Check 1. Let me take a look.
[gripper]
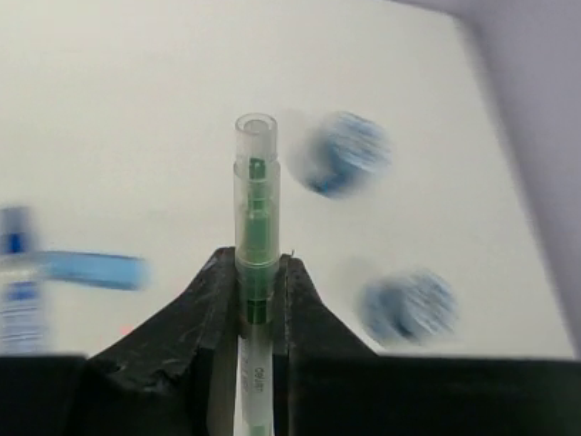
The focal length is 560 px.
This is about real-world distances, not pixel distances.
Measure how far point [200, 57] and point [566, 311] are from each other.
Looks like 61.4 cm.
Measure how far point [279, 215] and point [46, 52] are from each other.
That's roughly 26.9 cm.
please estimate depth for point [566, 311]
Approximately 80.2 cm.
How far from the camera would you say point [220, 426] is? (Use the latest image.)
It's about 7.6 cm away.
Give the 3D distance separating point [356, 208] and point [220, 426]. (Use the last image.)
I get 56.9 cm.
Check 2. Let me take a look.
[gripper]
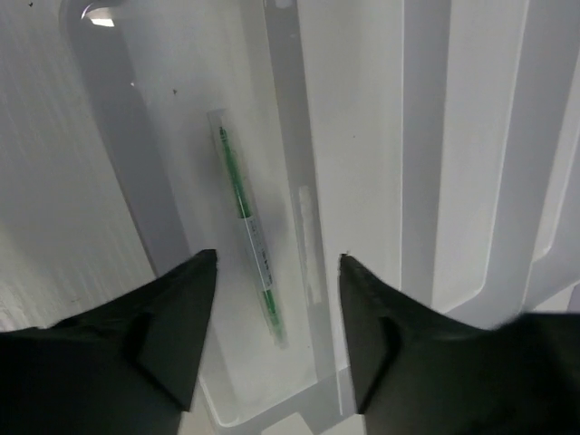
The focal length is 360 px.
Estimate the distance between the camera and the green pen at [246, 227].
It's about 19.0 cm away.
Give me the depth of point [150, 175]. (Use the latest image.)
It's 15.7 cm away.
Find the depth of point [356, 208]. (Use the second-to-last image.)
About 63.7 cm from the camera.
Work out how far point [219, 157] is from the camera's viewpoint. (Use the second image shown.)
17.0 cm or so.
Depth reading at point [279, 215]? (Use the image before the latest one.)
That's 57.6 cm.
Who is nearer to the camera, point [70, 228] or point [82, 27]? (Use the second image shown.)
Point [82, 27] is nearer the lens.
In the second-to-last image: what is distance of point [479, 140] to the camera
Roughly 81.3 cm.
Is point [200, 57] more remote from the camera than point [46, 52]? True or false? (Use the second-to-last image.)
true
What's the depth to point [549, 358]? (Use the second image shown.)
Roughly 3.3 cm from the viewpoint.
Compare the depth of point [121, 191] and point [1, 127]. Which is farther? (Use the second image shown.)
Point [121, 191], by depth.
